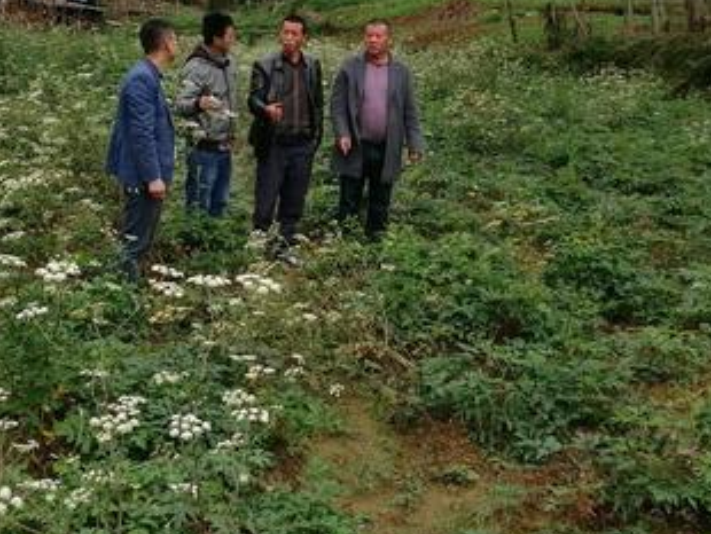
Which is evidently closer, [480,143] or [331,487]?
[331,487]

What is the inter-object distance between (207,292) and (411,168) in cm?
569

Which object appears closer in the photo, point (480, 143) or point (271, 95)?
point (271, 95)

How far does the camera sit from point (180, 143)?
10884mm

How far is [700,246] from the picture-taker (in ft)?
29.3

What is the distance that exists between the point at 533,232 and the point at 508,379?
10.9 feet

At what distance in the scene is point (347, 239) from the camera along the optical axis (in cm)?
833

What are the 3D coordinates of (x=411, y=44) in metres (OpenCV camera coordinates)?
(2.07, -8.21, 37.09)

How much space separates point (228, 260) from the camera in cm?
743

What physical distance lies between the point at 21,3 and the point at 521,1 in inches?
727

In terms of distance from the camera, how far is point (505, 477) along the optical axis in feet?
17.1

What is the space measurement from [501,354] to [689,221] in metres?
4.41

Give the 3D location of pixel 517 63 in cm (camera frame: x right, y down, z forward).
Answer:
(403, -511, 2523)

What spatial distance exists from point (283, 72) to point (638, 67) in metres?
17.1

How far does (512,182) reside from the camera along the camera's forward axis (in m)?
11.0

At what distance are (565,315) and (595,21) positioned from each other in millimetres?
26924

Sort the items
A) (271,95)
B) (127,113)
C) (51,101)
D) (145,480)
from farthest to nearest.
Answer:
1. (51,101)
2. (271,95)
3. (127,113)
4. (145,480)

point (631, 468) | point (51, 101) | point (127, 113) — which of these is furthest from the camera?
point (51, 101)

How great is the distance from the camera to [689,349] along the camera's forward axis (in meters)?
6.32

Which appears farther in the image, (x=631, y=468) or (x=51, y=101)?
(x=51, y=101)

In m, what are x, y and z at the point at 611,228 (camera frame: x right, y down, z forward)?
(2.30, -0.36, 9.23)

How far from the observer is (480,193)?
10718 mm

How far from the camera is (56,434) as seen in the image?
4.69 meters
